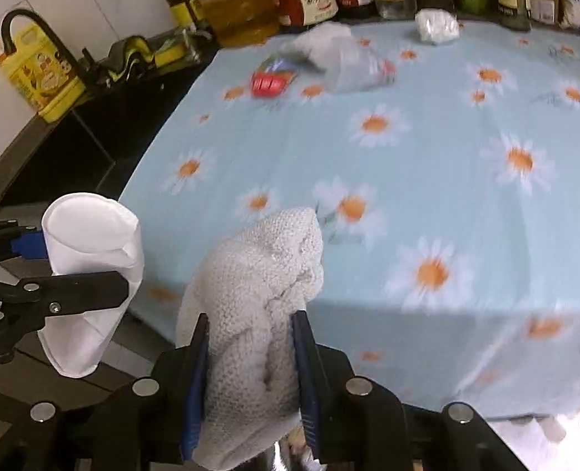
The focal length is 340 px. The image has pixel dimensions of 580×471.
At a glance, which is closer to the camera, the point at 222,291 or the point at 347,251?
the point at 222,291

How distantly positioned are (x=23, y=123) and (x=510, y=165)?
34.89 inches

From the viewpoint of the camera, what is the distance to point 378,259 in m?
0.214

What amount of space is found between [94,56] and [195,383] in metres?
0.882

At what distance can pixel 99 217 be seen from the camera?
16.1 centimetres

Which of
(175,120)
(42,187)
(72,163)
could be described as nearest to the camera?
(175,120)

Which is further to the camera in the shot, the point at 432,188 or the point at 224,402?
the point at 432,188

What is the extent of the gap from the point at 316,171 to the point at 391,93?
12.8cm

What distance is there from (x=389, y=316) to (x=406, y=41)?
35.6 cm

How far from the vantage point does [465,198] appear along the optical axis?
0.221 m

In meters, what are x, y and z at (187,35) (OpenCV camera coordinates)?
(-0.164, -0.342, 0.489)

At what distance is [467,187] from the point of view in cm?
22.6

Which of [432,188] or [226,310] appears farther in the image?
[432,188]

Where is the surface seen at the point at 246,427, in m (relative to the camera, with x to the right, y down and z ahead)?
(-0.012, 0.060, 0.095)

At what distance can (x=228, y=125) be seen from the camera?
13.98 inches

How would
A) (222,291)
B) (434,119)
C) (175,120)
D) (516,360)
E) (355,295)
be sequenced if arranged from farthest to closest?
(175,120), (434,119), (516,360), (355,295), (222,291)

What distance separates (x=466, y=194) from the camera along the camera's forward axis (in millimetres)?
222

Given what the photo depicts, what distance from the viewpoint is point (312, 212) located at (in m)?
0.141

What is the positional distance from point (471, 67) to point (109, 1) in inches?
27.46

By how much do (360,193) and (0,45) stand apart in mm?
799

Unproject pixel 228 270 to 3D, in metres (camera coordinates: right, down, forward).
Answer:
(-0.022, 0.012, 0.119)

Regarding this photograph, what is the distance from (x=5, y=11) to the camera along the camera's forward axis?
455 millimetres

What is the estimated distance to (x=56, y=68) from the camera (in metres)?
0.576
